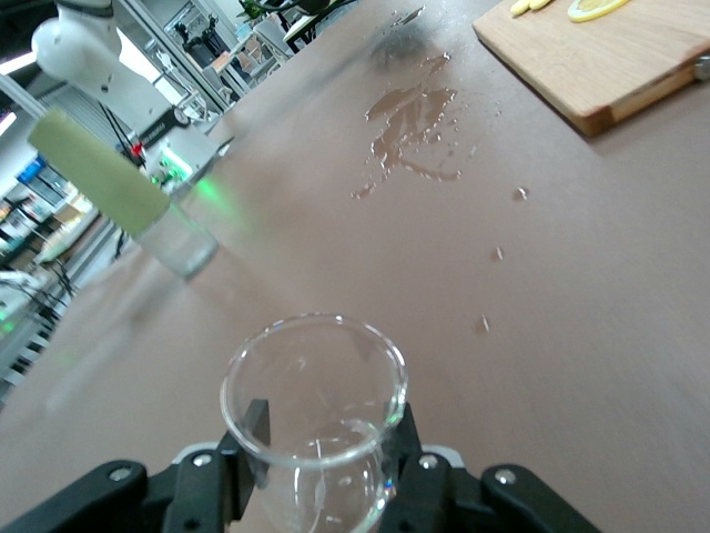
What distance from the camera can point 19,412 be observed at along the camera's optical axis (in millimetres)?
636

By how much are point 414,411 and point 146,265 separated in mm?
677

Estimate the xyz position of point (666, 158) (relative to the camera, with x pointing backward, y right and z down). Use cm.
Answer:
(-22.4, 16.3, -5.8)

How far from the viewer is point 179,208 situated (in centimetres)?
55.6

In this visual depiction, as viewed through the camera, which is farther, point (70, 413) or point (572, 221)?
point (70, 413)

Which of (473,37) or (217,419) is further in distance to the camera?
(473,37)

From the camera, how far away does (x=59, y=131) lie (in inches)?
18.46

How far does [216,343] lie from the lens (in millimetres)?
396

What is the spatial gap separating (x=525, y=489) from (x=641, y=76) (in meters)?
0.261

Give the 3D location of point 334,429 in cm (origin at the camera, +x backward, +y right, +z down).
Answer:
(-16.4, -0.9, 6.1)

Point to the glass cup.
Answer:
(314,410)

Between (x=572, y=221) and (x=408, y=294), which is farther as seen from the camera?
(x=408, y=294)

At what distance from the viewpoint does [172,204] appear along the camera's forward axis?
54.7cm

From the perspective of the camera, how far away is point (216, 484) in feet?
0.340

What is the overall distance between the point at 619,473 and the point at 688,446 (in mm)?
23

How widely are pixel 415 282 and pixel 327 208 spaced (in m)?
0.195

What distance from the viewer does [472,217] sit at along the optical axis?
0.291 meters

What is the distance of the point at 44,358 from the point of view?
766 mm
